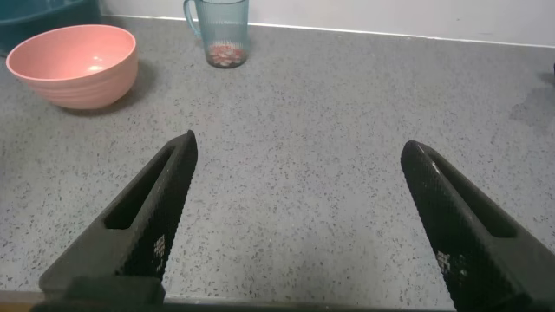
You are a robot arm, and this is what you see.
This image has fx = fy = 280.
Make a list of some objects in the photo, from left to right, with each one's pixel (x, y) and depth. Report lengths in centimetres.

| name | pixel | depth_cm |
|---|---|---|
| pink bowl | [81, 67] | 41.3 |
| blue glass mug | [223, 23] | 42.3 |

